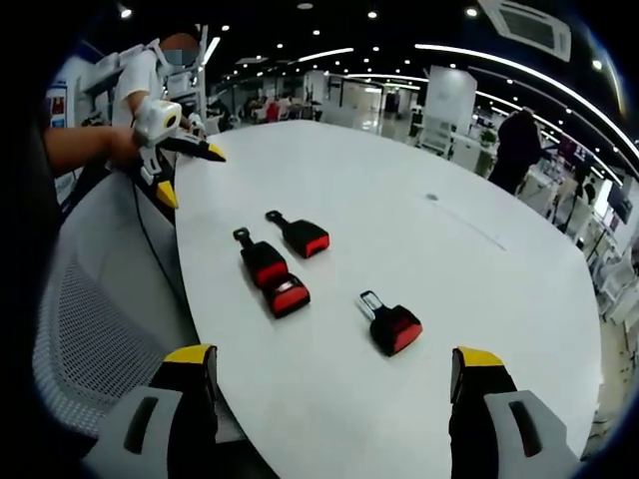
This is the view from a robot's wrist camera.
Compare the depth of point (x=355, y=299) and point (x=333, y=398). Which is farther? Point (x=355, y=299)
How far away does point (x=201, y=241) sit from the point where this was shot? Write numbers in words. Thirty-six centimetres
I'm trying to tell which is farther from the camera, point (x=324, y=149) or point (x=332, y=243). Point (x=324, y=149)
How much is the distance from point (x=321, y=131) to point (x=333, y=398)? Write numbers in words. One hundred forty-five centimetres
How far is point (x=444, y=348) from me, looking through this camera? Write numbers in words. Twenty-two centimetres
